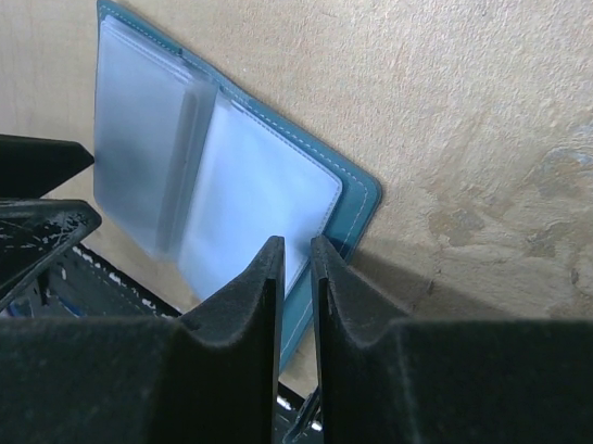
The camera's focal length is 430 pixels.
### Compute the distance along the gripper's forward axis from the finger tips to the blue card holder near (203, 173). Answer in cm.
4 centimeters

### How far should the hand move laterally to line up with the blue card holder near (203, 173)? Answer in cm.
left by 4 centimeters

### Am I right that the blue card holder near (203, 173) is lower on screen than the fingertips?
no

